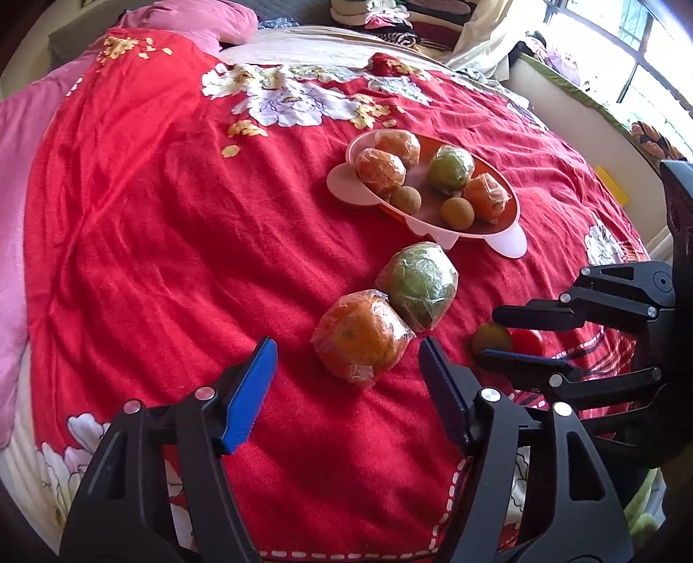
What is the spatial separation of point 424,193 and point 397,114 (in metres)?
0.126

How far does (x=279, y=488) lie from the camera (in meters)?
0.086

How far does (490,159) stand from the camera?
25.0cm

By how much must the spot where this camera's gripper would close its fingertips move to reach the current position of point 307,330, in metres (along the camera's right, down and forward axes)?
(-0.020, -0.007, 0.007)

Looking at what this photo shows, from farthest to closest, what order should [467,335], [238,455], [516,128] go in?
1. [516,128]
2. [467,335]
3. [238,455]

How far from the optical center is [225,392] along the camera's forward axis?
7.5cm

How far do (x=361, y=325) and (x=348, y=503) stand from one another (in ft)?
0.280

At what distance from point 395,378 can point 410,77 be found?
46.5 centimetres

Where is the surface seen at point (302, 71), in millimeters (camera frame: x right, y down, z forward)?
(-77, -365, 365)

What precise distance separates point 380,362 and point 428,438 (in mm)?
54

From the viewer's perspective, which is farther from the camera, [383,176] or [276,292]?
[383,176]

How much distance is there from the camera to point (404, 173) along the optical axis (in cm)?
18.8

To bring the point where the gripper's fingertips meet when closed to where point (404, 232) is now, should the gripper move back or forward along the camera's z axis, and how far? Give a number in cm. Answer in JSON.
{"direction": "forward", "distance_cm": 5.1}

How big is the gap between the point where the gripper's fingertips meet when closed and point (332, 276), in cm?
4.4

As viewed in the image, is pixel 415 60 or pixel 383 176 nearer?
pixel 383 176

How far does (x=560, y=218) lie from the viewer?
0.688 feet

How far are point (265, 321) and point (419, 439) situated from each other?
0.334 ft

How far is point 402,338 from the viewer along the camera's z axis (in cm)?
11.8

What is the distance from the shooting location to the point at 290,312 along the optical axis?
0.463 ft

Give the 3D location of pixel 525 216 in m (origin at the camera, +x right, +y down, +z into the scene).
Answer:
(0.170, -0.058, 0.208)

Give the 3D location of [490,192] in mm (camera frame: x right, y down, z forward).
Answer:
(113, -66, 181)

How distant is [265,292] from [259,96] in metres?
0.282

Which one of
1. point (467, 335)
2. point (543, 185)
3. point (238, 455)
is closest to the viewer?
point (238, 455)

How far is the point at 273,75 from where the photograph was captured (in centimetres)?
34.1

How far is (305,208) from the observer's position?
0.170 metres

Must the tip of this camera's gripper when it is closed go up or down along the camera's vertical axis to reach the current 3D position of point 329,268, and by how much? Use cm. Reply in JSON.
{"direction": "up", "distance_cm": 4.0}

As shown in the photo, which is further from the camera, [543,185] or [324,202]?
[543,185]
